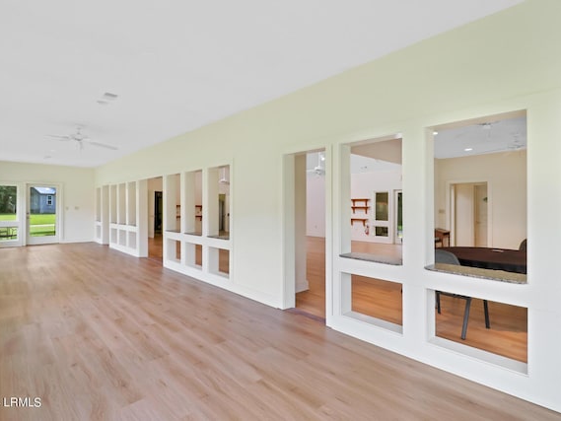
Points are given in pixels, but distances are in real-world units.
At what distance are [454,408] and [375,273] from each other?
4.10 feet

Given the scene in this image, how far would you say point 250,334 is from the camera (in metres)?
3.29

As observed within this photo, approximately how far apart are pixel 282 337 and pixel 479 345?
1908 mm

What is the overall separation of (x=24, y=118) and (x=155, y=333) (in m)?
4.50

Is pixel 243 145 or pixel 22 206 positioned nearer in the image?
pixel 243 145

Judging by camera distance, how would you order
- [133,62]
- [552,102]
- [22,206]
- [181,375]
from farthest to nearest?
1. [22,206]
2. [133,62]
3. [181,375]
4. [552,102]

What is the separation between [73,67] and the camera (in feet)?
10.8

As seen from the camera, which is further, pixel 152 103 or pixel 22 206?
pixel 22 206

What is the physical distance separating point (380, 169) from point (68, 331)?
11.0 m

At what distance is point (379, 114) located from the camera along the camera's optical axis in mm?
3084

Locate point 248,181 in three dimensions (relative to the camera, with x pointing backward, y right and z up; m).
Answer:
(-4.66, -0.47, 0.42)

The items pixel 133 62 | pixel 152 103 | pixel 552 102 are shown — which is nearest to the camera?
pixel 552 102

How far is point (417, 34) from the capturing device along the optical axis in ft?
8.74

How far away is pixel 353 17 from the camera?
2434 mm

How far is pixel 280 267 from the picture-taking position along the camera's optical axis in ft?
13.5

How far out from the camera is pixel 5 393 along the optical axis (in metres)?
2.23

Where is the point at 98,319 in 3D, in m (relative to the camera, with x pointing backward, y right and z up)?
(-3.70, -2.15, -1.29)

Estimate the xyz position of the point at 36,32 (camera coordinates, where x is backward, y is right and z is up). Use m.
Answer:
(-2.63, -2.04, 1.49)

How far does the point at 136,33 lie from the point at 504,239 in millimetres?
8940

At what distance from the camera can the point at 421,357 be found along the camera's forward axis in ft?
8.91

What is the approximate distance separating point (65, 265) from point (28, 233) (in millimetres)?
5107

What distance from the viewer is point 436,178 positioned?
9282 millimetres
